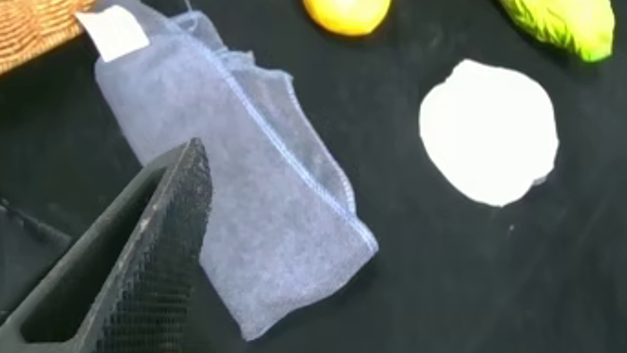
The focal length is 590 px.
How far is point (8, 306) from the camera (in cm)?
25.5
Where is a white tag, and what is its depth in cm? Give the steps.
Pixel: (117, 33)
Edge pixels: (93, 41), (134, 16)
Size in pixels = sqrt((134 - 93)**2 + (41 - 16)**2) = 48 px
Real size ~ 2.6 cm
Distance from the camera = focal length * real size / size in pixels = 590 * 2.6 / 48 = 32.0 cm
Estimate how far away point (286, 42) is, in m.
0.406
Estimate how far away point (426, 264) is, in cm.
37.9
